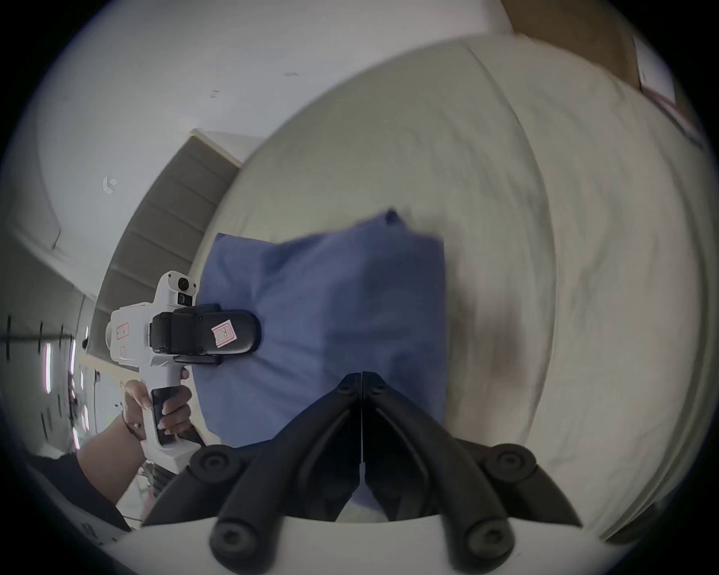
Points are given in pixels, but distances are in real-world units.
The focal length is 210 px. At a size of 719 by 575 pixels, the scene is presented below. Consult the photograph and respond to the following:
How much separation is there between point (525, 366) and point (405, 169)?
199 millimetres

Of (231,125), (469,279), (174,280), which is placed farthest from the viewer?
(231,125)

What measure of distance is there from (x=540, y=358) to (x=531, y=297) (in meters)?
0.037

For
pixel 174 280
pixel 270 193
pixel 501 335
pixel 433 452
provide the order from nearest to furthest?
pixel 433 452 → pixel 501 335 → pixel 174 280 → pixel 270 193

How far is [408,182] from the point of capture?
182 millimetres

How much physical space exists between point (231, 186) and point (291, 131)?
0.469m

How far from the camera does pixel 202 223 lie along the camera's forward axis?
0.765 meters

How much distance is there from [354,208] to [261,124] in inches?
40.72

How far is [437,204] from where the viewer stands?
157 millimetres

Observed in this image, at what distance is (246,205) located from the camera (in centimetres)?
45.4

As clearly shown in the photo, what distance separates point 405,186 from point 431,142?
0.071 meters

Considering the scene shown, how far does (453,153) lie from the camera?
165mm

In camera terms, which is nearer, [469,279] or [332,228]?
[469,279]

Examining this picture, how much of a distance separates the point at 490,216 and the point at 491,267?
0.041m

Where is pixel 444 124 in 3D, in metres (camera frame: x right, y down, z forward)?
(0.098, -0.187, 0.184)

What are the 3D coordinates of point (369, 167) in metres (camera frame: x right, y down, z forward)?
(0.012, -0.141, 0.223)

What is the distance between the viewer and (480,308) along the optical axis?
0.118 m

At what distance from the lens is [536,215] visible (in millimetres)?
110

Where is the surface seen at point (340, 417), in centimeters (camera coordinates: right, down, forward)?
(-0.7, 4.9, 7.1)

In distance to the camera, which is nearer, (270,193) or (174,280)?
(174,280)

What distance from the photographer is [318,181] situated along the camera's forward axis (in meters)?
0.277

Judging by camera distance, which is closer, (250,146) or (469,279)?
(469,279)

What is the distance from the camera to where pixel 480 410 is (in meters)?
0.099
